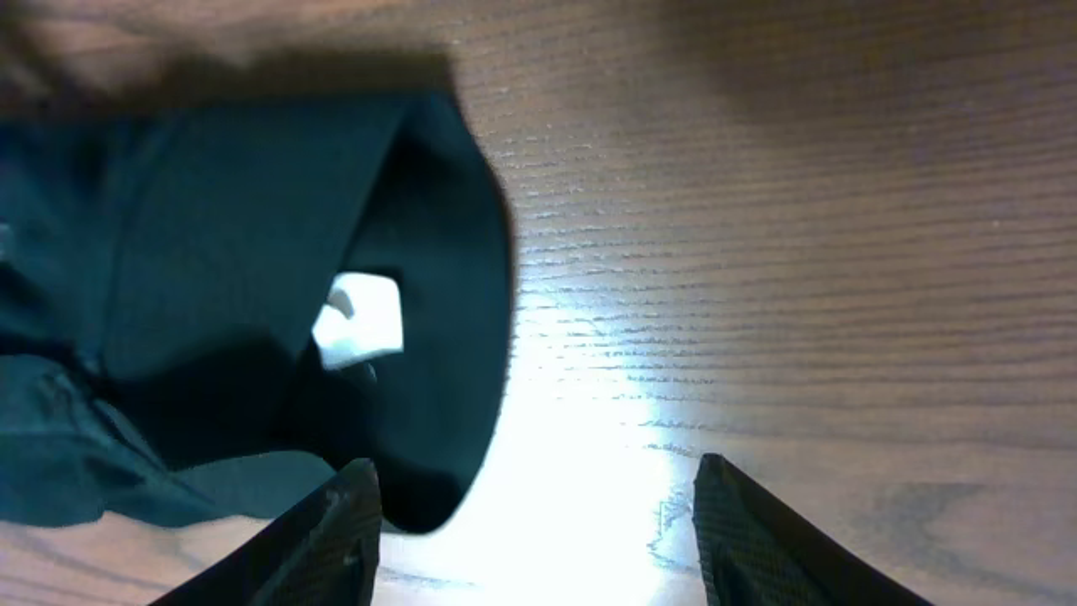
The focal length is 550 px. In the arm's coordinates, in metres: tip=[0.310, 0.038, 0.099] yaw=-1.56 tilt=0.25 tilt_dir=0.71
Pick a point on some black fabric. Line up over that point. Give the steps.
Black fabric: pixel (189, 217)
Spot straight below the gripper: (583, 324)
Offset right in the image ≈ -0.147 m
Offset up in the image ≈ 0.039 m
Image right, in the arm's axes = (cos(yaw), sin(yaw)) = (cos(-1.56), sin(-1.56)) = (0.011, -1.000)
Image up, in the arm's axes = (-sin(yaw), cos(yaw)) = (1.000, 0.011)
Move = offset right × image right + offset up × image up = -0.147 × (0.011, -1.000) + 0.039 × (1.000, 0.011) = (0.037, 0.147) m
Target = tip + move = (0.310, 0.038) + (0.037, 0.147) = (0.347, 0.185) m
Length of the move = √(0.037² + 0.147²) = 0.152 m
Lined up to begin with (within 0.02 m)? 0.152 ≥ 0.02, so no
